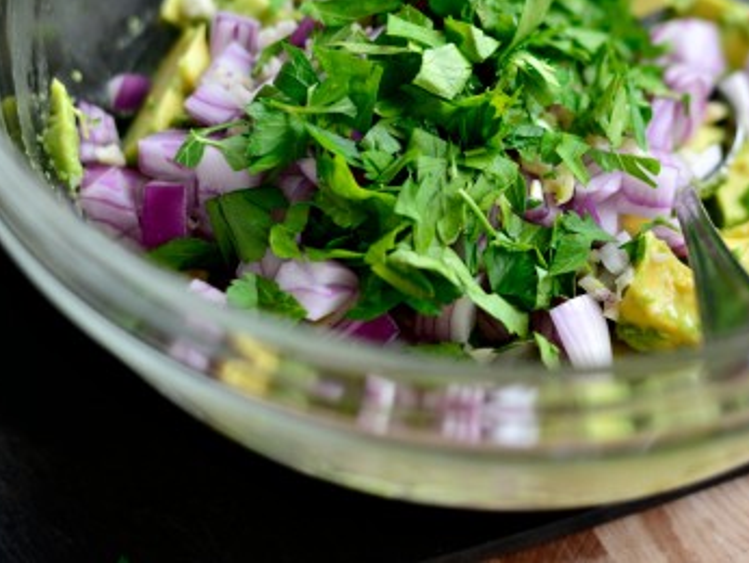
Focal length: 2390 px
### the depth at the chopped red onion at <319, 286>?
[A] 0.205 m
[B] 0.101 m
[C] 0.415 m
[C]

